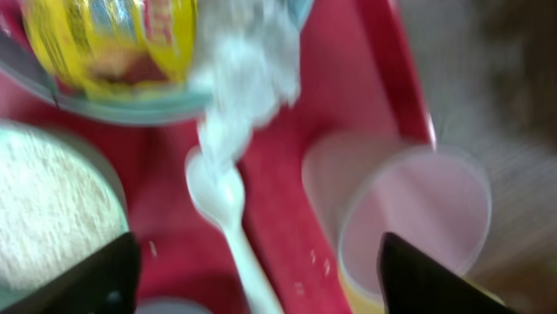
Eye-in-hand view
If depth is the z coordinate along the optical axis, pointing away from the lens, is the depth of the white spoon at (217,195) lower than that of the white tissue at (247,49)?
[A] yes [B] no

[B] no

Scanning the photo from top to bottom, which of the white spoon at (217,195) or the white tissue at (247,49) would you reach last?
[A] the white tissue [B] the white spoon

[B] the white spoon

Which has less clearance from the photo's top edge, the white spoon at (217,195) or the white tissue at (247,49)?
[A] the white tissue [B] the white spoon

[A] the white tissue

